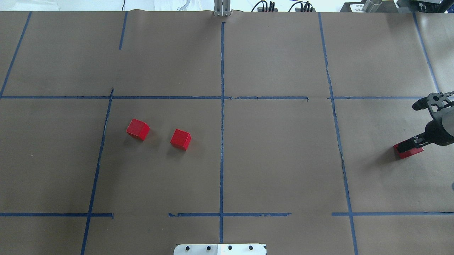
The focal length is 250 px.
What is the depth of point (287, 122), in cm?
86.2
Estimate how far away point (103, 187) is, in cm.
78.3
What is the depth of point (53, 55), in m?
0.950
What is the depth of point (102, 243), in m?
0.725
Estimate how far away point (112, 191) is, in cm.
77.5
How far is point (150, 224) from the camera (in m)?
0.742
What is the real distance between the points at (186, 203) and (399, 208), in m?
0.659
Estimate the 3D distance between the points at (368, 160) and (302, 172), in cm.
22.8
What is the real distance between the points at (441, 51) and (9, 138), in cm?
161.6
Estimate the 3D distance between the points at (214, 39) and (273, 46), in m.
0.236
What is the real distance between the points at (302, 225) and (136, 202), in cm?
51.3
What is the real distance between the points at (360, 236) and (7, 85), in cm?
129.8
